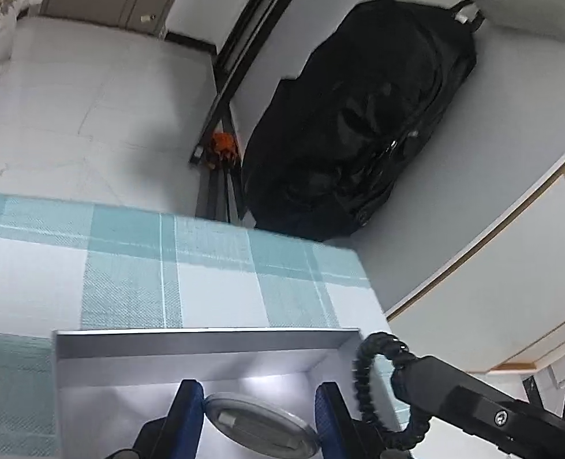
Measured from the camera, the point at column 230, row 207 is 100.2 cm away.
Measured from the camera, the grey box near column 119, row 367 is 15.7 cm away.
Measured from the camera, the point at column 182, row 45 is 208.6 cm away.
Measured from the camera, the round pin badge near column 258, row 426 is 9.5 cm away.
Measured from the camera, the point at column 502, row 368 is 110.8 cm away.
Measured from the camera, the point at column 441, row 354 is 72.8 cm away.
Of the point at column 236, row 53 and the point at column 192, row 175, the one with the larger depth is the point at column 236, row 53.
